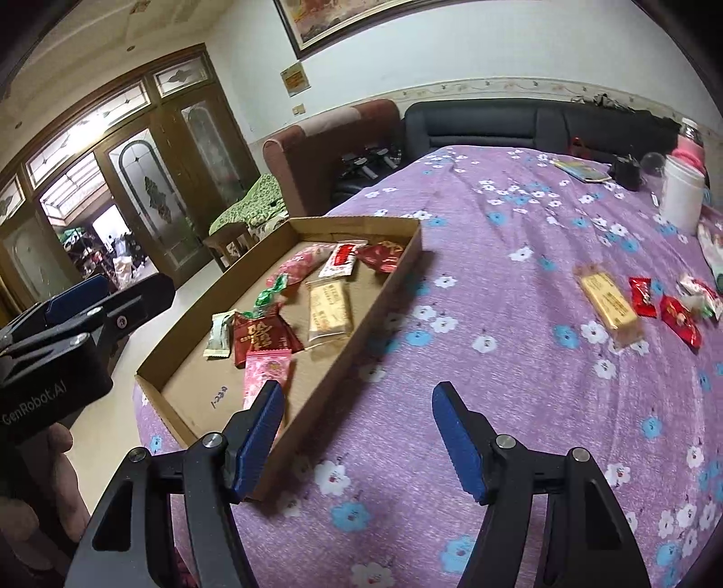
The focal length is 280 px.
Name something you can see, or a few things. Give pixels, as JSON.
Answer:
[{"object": "loose yellow bar", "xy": [608, 305]}, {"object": "shallow brown cardboard tray", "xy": [380, 289]}]

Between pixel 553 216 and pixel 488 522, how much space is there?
372 mm

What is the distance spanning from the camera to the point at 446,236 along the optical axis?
0.321 m

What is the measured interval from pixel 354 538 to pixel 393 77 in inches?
85.22

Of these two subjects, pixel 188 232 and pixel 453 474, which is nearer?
pixel 453 474

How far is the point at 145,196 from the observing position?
2053 millimetres

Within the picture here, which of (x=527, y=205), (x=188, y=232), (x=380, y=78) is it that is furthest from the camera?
(x=188, y=232)

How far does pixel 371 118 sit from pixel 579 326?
5.644 feet

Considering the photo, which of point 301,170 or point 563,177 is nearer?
point 563,177

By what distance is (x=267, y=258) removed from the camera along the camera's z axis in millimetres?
368

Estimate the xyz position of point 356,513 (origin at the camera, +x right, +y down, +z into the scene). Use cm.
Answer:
(-0.1, 12.3, 13.6)

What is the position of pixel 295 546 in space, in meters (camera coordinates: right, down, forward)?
(-0.039, 0.147, 0.125)

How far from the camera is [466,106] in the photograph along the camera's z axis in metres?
1.136

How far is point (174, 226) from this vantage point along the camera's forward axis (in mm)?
2417

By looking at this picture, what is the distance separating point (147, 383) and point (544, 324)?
1.287 feet

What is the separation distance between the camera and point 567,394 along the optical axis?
0.477ft

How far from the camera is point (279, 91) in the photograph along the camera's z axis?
6.522 ft

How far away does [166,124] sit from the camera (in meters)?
1.900
